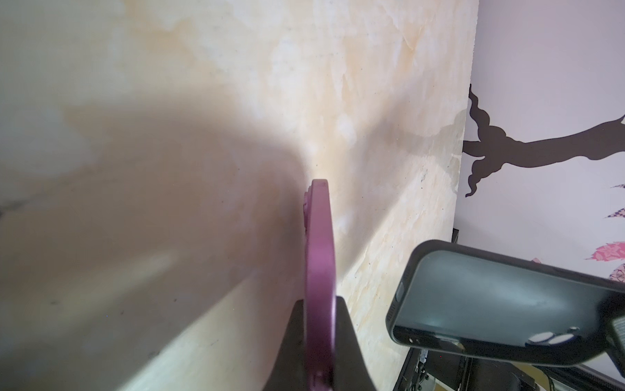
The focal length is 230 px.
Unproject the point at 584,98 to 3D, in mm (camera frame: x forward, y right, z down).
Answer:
(397, 487, -162)

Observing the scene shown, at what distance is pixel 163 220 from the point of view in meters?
0.076

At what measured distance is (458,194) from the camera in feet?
1.986

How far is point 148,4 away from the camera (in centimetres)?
6.2

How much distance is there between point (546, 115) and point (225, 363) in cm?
63.3

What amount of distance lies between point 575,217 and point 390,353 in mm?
486

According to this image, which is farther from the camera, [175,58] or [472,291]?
[472,291]

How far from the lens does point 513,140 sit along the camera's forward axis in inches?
19.08

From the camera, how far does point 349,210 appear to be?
169mm

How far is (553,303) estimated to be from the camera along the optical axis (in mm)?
148

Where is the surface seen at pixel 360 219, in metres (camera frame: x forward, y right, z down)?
(0.185, 0.039, 0.017)

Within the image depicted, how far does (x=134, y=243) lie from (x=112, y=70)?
46 mm

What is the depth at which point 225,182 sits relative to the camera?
9.0 centimetres

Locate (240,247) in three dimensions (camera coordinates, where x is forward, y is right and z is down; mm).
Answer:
(101, -31, 21)

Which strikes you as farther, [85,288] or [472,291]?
[472,291]

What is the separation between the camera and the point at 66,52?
53mm

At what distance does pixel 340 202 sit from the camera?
0.517ft

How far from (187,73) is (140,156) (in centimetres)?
2.8

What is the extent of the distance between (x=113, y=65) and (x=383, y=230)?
21.5 cm

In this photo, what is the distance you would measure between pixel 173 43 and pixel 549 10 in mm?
610

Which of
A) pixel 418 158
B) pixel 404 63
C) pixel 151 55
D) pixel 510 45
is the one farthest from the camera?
pixel 510 45

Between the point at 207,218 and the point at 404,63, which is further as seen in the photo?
the point at 404,63

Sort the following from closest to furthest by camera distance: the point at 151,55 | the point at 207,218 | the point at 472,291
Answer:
the point at 151,55 < the point at 207,218 < the point at 472,291
